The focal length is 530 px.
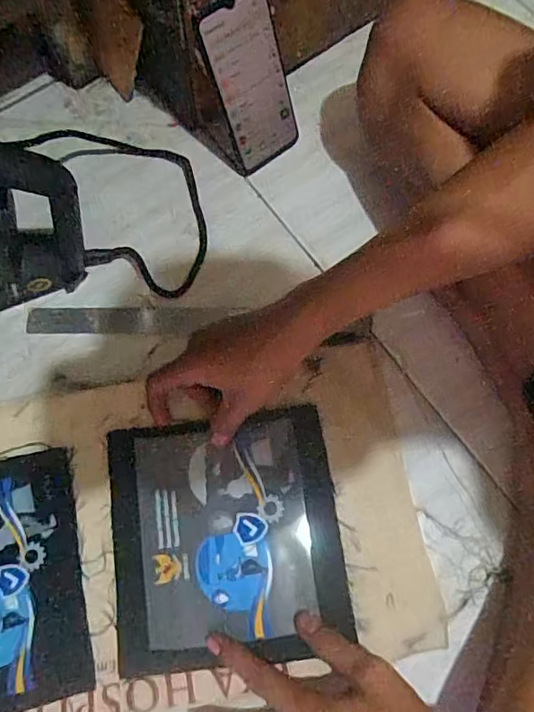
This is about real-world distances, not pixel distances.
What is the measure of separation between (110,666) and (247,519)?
0.468 ft

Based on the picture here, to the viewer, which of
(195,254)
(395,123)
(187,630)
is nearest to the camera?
(187,630)

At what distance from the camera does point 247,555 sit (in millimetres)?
411

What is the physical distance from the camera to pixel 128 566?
1.343ft

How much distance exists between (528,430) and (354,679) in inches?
8.83

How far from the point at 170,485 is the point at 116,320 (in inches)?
6.45

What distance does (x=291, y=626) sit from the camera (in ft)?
1.310

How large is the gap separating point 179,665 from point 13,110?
1.811 ft

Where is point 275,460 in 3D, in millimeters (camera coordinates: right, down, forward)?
(6, 83, 430)

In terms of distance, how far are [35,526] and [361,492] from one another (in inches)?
10.22

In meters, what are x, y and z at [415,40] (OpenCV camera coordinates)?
(0.112, -0.240, 0.400)

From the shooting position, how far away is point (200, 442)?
43.0cm

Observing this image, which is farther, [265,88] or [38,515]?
[265,88]

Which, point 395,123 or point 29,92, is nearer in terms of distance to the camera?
point 395,123

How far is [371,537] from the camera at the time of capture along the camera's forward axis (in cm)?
42.2

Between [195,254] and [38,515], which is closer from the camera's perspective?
[38,515]

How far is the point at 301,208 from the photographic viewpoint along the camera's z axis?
0.518m

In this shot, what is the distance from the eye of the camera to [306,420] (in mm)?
442

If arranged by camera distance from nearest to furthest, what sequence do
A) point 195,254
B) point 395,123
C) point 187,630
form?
point 187,630 → point 395,123 → point 195,254

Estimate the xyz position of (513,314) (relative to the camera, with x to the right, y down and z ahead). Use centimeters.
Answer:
(18.9, -3.3, 41.6)

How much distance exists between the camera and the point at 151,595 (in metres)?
0.402

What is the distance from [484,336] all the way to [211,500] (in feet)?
0.844

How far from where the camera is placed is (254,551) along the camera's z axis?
411 millimetres
